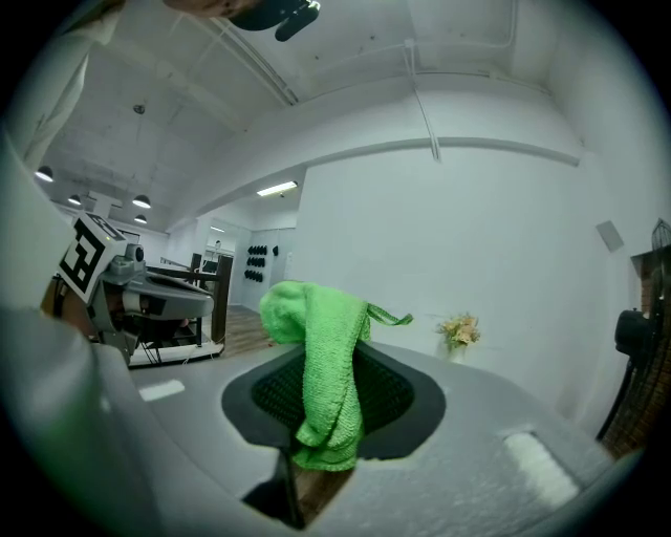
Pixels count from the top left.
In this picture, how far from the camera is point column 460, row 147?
Somewhere near 75 centimeters.
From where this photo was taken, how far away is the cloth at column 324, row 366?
Roughly 8 centimeters from the viewpoint.
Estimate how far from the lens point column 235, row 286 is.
Estimated at 464 centimeters.
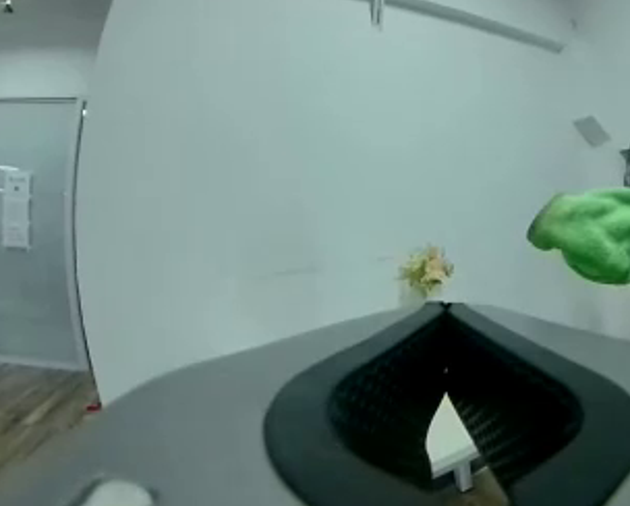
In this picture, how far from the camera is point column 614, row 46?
Somewhere near 96 centimeters.
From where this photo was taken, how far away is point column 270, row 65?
Roughly 103 centimeters from the viewpoint.
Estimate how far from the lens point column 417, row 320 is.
Estimated at 10 centimeters.
